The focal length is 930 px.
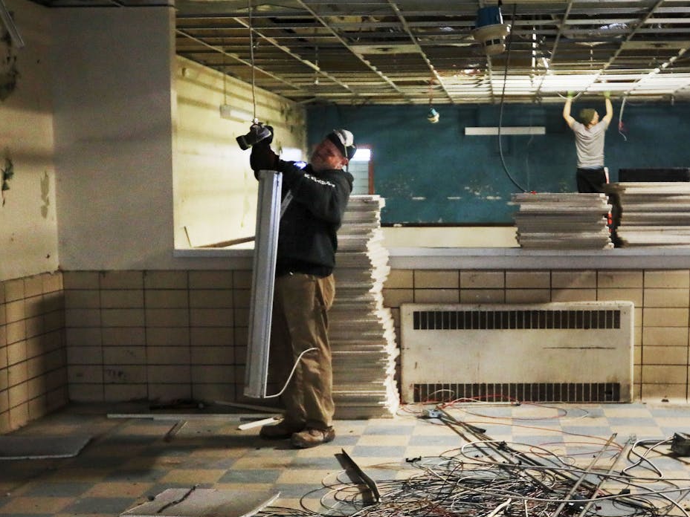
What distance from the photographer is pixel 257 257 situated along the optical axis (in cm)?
461

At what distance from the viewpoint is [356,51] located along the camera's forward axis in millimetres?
8798

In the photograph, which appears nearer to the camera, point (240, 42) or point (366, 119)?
point (240, 42)

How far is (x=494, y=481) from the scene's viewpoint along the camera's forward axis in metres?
4.34

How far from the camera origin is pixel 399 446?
17.1ft

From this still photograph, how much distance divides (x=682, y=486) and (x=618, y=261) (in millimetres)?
2076

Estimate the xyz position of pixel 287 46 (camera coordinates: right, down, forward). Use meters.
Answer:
(-0.53, -1.96, 8.61)

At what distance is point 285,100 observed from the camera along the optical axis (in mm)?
13964

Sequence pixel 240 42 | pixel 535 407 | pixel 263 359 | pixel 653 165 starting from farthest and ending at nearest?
pixel 653 165 → pixel 240 42 → pixel 535 407 → pixel 263 359

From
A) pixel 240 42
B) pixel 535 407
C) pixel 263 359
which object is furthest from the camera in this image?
pixel 240 42

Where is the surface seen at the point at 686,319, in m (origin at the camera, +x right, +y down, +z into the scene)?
(2.24, 0.40, 6.13)

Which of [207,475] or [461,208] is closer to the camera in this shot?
[207,475]

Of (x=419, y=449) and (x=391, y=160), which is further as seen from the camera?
(x=391, y=160)

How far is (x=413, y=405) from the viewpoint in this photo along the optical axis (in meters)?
6.20

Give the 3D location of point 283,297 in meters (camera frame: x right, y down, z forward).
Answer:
(-0.36, 0.23, 5.40)

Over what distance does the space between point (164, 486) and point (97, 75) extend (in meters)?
3.00

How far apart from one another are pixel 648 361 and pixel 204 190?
552 cm

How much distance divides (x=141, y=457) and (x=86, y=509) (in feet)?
2.78

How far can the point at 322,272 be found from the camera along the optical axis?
541cm

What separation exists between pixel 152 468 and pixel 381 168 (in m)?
11.4

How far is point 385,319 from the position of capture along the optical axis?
601 centimetres

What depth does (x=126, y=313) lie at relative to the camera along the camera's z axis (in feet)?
20.6

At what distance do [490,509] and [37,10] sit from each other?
4.32 meters
